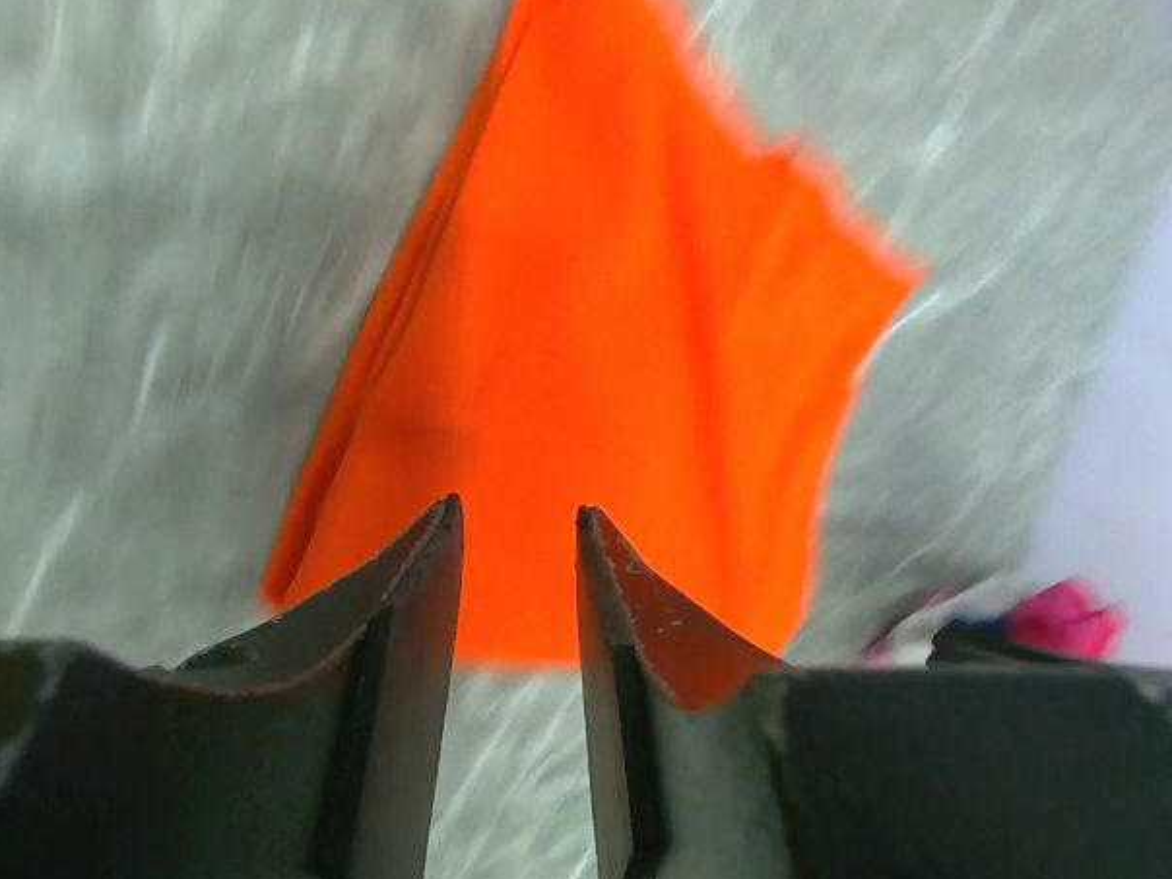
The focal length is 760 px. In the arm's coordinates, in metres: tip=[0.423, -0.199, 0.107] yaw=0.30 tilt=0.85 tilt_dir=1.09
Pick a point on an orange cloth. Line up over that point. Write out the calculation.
Orange cloth: at (625, 317)
Going straight down, the gripper lands at: (324, 406)
Offset right in the picture ≈ 0.095 m
Offset up in the picture ≈ 0.021 m
Picture right, in the arm's axes = (cos(yaw), sin(yaw)) = (cos(0.30), sin(0.30)) = (0.955, 0.296)
Picture up, in the arm's axes = (-sin(yaw), cos(yaw)) = (-0.296, 0.955)
Move = offset right × picture right + offset up × picture up = 0.095 × (0.955, 0.296) + 0.021 × (-0.296, 0.955) = (0.085, 0.048) m
Goal = tip + move = (0.423, -0.199) + (0.085, 0.048) = (0.508, -0.151) m
Length of the move = √(0.085² + 0.048²) = 0.098 m
Lined up already (within 0.02 m)? 0.098 ≥ 0.02, so no
